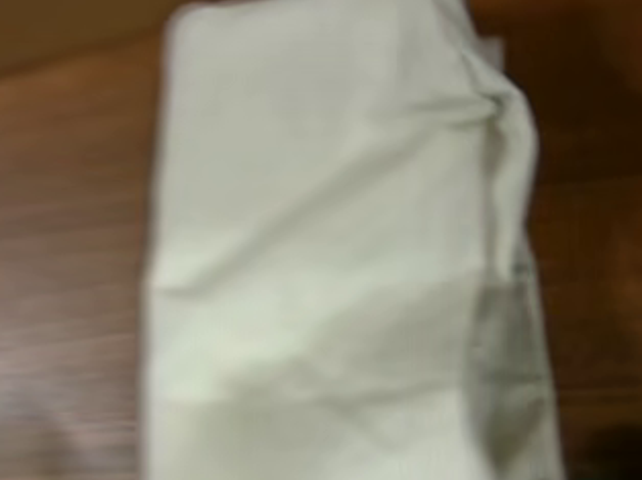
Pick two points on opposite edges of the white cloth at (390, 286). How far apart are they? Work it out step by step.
True span ≈ 17.1 cm
Opposite edges: (145, 297), (533, 280)
Apparent span = √((533 − 145)² + (297 − 280)²) = 388 px
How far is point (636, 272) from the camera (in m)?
0.277
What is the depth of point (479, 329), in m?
0.258
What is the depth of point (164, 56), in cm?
37.0
